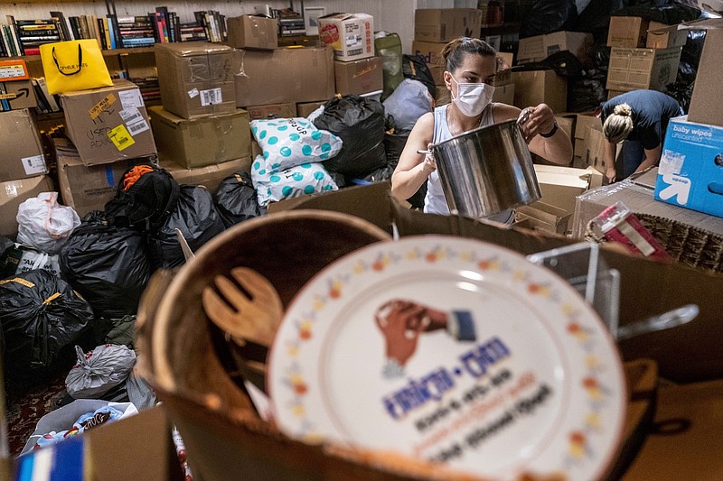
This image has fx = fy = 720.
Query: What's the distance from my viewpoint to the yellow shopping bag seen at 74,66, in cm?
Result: 351.0 cm
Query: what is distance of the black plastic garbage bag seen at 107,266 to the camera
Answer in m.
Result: 3.420 m
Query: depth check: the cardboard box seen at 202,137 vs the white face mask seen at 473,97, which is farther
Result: The cardboard box
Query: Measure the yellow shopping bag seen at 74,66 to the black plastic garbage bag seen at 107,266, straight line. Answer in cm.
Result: 100.4 cm
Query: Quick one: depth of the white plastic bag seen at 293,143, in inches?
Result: 152.6 in
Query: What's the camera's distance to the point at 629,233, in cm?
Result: 164.3 cm
